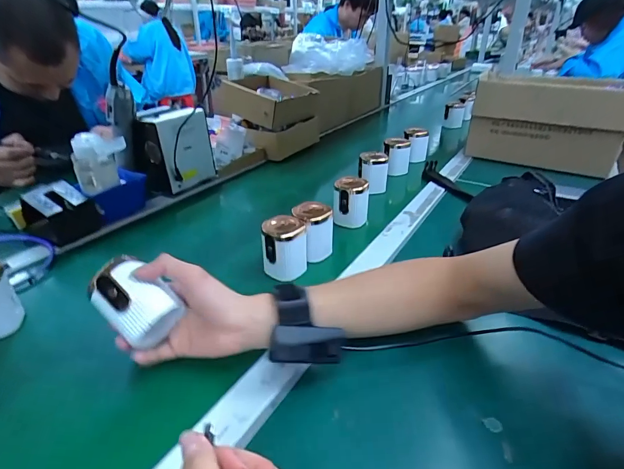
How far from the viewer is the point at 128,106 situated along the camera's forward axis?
2.129ft

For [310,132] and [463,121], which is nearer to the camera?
[310,132]

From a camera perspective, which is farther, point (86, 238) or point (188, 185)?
point (188, 185)

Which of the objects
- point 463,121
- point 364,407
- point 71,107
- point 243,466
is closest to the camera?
point 243,466

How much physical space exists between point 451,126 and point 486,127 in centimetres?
34.2

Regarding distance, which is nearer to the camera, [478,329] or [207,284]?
[207,284]

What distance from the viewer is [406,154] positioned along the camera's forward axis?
33.55 inches

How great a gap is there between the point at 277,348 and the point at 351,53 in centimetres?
119.7

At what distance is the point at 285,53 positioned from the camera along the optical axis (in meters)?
1.308

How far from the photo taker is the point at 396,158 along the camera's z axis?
84.7 cm

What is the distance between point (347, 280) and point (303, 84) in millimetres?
833

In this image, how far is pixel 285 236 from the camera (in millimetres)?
477

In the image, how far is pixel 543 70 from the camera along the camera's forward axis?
7.483ft

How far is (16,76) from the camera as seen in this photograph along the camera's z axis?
745mm

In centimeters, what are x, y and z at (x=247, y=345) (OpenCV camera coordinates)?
(-6.3, 10.8, 36.1)

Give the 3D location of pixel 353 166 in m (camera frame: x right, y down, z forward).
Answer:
(0.145, -0.242, 1.319)

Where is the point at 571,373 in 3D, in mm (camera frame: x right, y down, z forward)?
(251, 134, 361)

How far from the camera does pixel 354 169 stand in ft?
4.355

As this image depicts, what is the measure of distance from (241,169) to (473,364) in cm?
64.8

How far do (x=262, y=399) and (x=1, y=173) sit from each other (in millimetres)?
771

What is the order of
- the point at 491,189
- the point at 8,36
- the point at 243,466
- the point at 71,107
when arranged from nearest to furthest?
the point at 243,466
the point at 491,189
the point at 8,36
the point at 71,107

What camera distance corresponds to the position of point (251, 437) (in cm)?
31.1

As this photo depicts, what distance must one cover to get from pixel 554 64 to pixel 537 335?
8.320 ft
